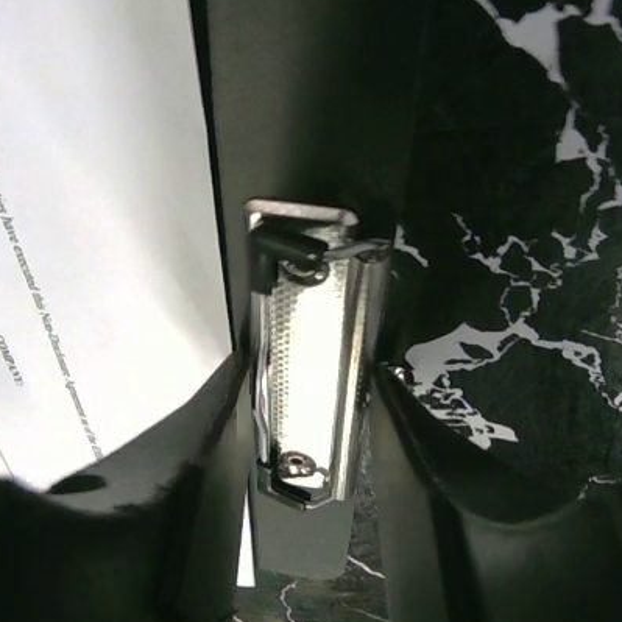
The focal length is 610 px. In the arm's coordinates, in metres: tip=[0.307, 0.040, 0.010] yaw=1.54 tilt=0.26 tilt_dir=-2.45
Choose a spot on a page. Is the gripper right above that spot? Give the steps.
Page: at (21, 306)
Going straight down, the gripper lands at: (312, 380)
Error right in the picture ≈ -0.073 m
Error up in the picture ≈ 0.014 m
Picture right, in the arm's axes = (cos(yaw), sin(yaw)) = (cos(1.54), sin(1.54)) = (0.031, 1.000)
Picture up, in the arm's axes = (-sin(yaw), cos(yaw)) = (-1.000, 0.031)
Move = error right × picture right + error up × picture up = -0.073 × (0.031, 1.000) + 0.014 × (-1.000, 0.031) = (-0.016, -0.073) m
Goal = tip + move = (0.307, 0.040) + (-0.016, -0.073) = (0.291, -0.033) m
Distance to move = √((-0.016)² + (-0.073)²) = 0.075 m
Lined up (within 0.02 m)? 0.075 ≥ 0.02, so no
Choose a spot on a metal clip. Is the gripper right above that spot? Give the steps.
Metal clip: at (318, 278)
Going straight down, the gripper lands at: (312, 380)
Error right in the picture ≈ 0.003 m
Error up in the picture ≈ 0.036 m
Picture right, in the arm's axes = (cos(yaw), sin(yaw)) = (cos(1.54), sin(1.54)) = (0.031, 1.000)
Picture up, in the arm's axes = (-sin(yaw), cos(yaw)) = (-1.000, 0.031)
Move = error right × picture right + error up × picture up = 0.003 × (0.031, 1.000) + 0.036 × (-1.000, 0.031) = (-0.036, 0.004) m
Goal = tip + move = (0.307, 0.040) + (-0.036, 0.004) = (0.271, 0.044) m
Distance to move = √((-0.036)² + 0.004²) = 0.036 m
Lined up (within 0.02 m)? 0.036 ≥ 0.02, so no
